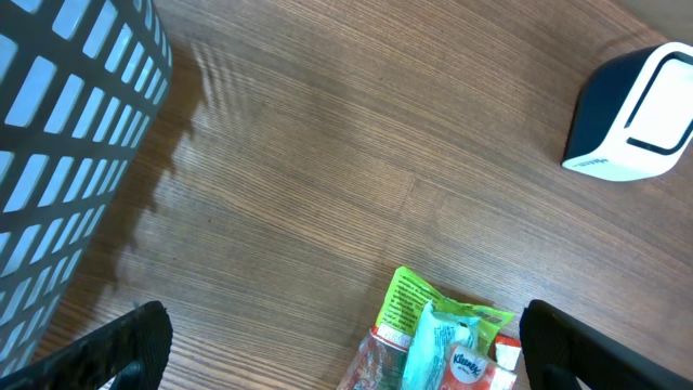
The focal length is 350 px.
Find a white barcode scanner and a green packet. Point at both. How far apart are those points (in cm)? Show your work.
White barcode scanner: at (631, 130), depth ≈ 32.7 cm
Green packet: at (409, 291), depth ≈ 33.7 cm
Offset across the image ≈ 25.8 cm
Depth offset = 33.7 - 32.7 = 1.0 cm
Distance = sqrt(offset across the image^2 + depth offset^2) = sqrt(25.8^2 + 1.0^2) = 25.8 cm
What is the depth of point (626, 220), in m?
0.411
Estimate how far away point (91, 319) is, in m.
0.304
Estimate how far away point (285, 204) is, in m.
0.334
